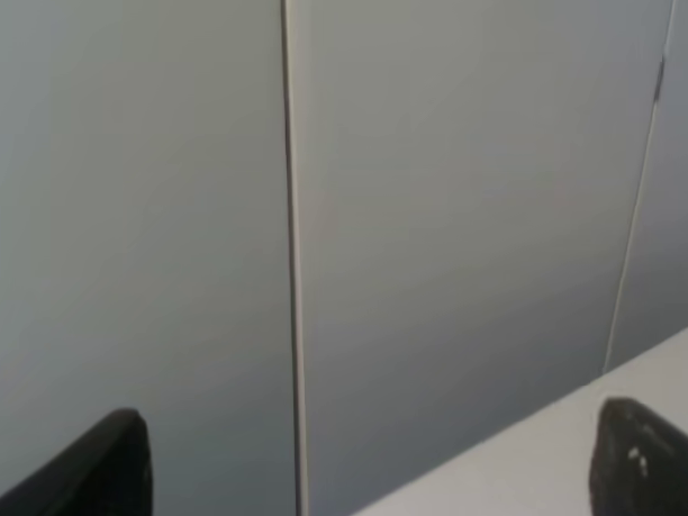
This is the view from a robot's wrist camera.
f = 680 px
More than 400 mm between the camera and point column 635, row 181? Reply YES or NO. YES
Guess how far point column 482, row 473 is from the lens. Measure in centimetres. about 52 cm
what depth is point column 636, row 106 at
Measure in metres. about 0.69 m
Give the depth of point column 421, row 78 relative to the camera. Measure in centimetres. about 53 cm
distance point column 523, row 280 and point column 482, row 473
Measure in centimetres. about 22 cm
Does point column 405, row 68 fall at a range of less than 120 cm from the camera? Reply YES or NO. YES
